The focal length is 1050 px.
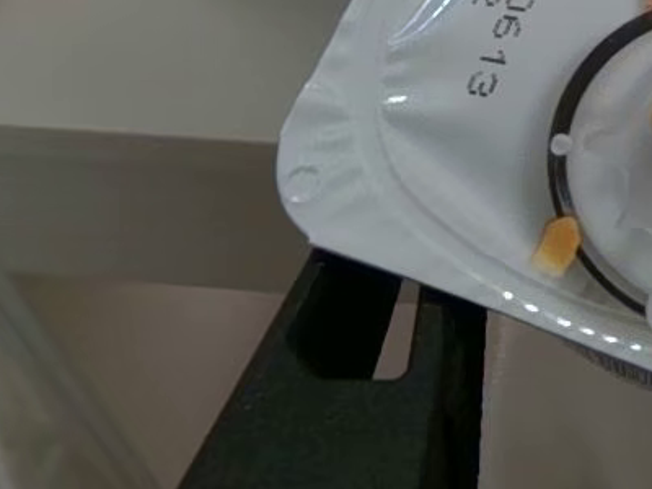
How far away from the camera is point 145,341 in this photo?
619 mm

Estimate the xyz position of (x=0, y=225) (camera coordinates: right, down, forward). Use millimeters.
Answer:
(-118, -9, 449)

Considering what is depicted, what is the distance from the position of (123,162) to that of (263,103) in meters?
0.05

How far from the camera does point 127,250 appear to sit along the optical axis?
435 mm

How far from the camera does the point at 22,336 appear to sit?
0.54m

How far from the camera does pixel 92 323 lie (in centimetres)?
57.0

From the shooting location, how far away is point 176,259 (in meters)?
0.43

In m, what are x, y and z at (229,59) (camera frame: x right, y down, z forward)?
(-0.033, -0.066, 0.392)

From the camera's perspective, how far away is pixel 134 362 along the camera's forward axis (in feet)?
2.01

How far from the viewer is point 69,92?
0.40 metres

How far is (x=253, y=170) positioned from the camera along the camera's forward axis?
14.73 inches

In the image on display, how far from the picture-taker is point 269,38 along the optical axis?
1.298 ft

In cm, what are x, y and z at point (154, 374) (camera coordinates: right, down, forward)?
(-8.6, 6.7, 62.6)
